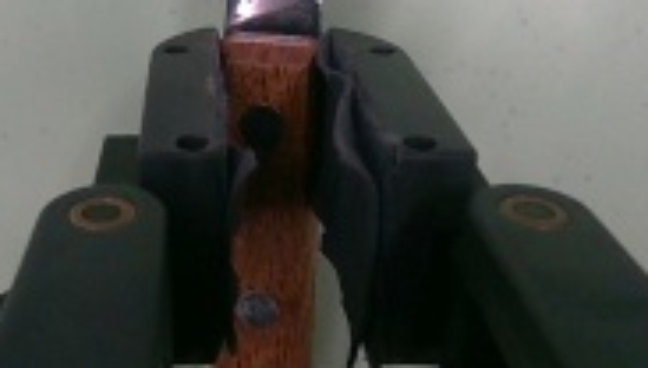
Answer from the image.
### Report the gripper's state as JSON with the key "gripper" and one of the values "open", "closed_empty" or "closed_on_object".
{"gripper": "closed_on_object"}

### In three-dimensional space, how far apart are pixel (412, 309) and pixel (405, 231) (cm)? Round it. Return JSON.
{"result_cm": 1}

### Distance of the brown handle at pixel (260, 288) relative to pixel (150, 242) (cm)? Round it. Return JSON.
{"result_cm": 4}

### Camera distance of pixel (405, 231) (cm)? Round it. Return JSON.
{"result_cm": 8}

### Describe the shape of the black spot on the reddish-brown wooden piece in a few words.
Round, like a circle

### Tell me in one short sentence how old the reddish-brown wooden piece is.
I can't tell how old it is from the photo.

